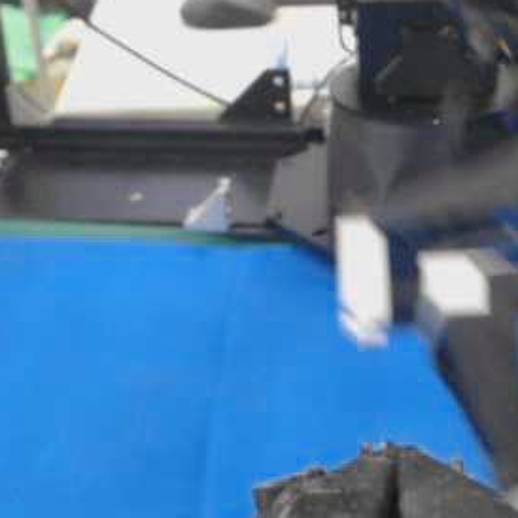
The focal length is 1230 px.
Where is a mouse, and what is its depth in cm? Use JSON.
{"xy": [225, 4], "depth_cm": 126.7}
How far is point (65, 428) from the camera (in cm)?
62.4
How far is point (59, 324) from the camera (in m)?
0.70
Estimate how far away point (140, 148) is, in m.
0.90
